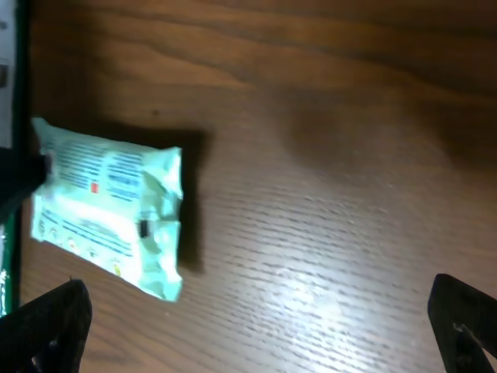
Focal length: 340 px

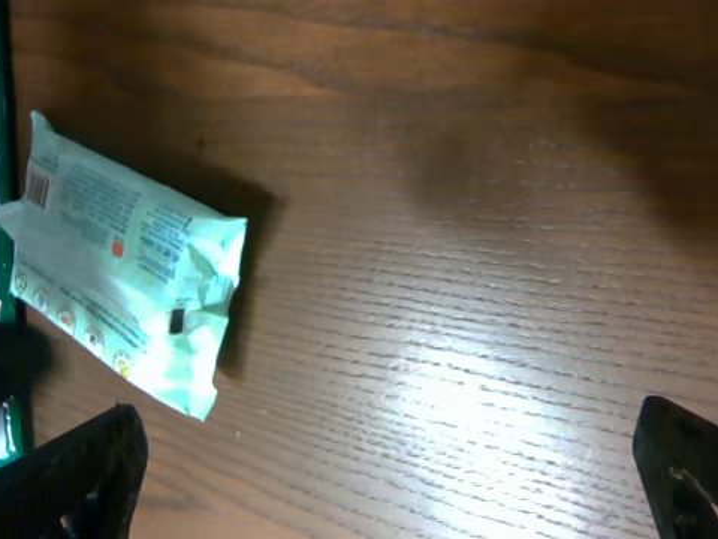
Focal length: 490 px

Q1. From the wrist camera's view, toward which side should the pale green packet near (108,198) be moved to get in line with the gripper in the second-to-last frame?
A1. Right

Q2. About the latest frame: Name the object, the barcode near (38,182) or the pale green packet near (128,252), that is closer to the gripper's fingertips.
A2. The pale green packet

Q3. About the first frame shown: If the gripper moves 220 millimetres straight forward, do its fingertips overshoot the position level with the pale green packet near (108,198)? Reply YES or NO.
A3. YES

